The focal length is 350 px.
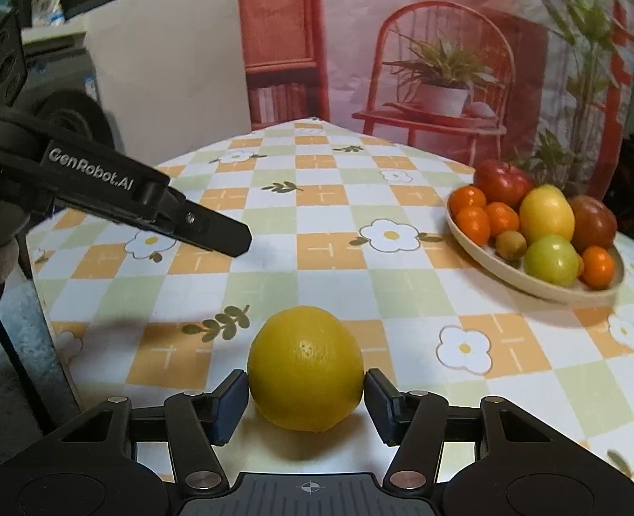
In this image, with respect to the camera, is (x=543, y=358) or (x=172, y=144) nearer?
(x=543, y=358)

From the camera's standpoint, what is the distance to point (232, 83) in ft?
3.551

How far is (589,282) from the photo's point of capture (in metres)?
0.234

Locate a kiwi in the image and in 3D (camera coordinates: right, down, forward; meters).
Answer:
[511,243], at (0.164, -0.016, 0.261)

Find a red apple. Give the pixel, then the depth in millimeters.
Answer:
[503,183], 301 millimeters

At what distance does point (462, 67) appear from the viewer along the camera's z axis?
78.3 centimetres

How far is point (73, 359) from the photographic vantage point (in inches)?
7.74

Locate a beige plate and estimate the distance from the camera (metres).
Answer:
(500, 268), 0.240 metres

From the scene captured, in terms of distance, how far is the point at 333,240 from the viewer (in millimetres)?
306

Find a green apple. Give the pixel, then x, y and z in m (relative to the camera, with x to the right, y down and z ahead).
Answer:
(550, 260), at (0.173, -0.003, 0.216)

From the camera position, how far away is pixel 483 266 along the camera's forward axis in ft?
0.848

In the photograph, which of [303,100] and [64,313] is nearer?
[64,313]

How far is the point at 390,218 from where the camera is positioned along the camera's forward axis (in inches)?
13.35

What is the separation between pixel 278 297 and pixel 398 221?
152 mm

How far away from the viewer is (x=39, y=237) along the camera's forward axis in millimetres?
346

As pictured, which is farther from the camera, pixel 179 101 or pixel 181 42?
pixel 179 101

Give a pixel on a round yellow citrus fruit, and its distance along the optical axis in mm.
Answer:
[305, 367], 119 mm

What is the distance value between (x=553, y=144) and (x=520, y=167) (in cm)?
15.0

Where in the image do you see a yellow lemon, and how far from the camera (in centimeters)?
(545, 213), 25.7 centimeters

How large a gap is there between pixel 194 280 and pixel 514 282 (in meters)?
0.252

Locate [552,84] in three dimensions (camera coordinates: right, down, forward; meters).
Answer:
(0.699, -0.542, 0.769)

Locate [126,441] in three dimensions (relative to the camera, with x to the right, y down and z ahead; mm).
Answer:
(-44, 41, 62)

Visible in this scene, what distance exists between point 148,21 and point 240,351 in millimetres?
1287
